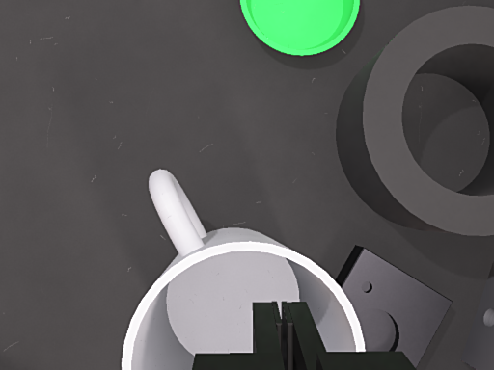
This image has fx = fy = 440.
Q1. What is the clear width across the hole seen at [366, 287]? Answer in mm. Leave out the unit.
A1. 6

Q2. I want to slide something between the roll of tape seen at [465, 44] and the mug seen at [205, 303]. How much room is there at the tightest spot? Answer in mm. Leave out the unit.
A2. 54

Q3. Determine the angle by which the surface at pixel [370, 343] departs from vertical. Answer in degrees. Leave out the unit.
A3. 90

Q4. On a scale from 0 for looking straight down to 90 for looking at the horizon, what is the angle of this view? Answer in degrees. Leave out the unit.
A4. 5

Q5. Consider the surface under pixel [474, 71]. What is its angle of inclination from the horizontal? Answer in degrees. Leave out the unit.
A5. 90

